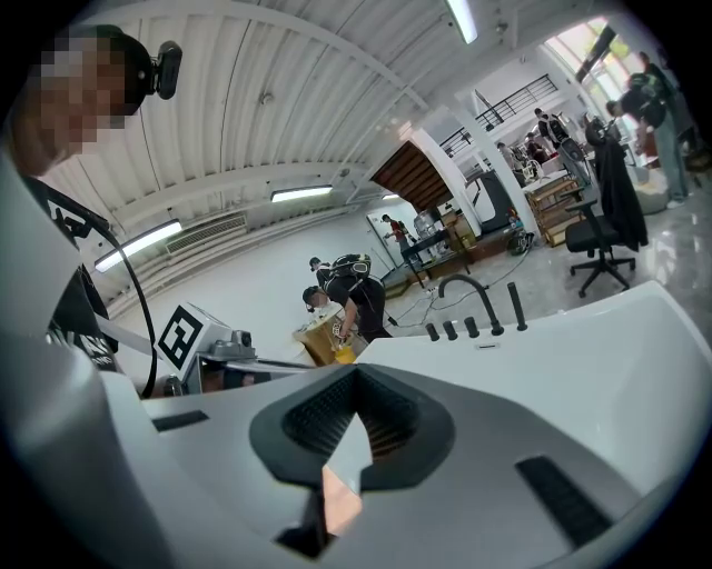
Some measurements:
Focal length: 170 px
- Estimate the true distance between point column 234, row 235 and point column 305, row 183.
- Approx. 1.40 m
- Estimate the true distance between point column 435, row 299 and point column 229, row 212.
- Approx. 3.00 m
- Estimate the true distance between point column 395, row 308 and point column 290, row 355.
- Approx. 1.82 m
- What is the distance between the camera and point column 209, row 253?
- Approx. 1.98 m
